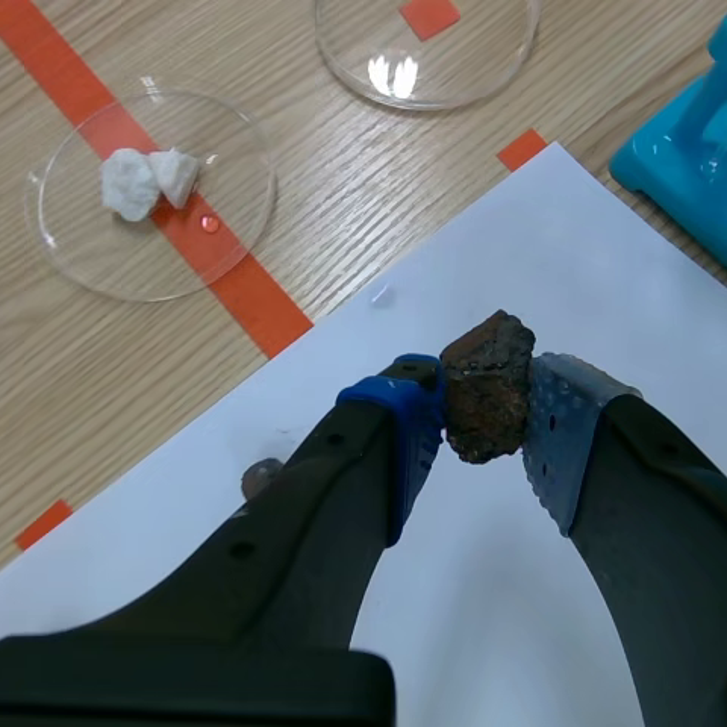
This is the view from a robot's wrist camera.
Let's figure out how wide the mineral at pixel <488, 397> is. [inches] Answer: 0.8
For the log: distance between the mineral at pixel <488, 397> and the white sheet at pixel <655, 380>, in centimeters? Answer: 9.5
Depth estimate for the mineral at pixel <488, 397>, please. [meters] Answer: 0.136
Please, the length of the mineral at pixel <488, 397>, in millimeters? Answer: 36
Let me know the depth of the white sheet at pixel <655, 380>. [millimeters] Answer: 205
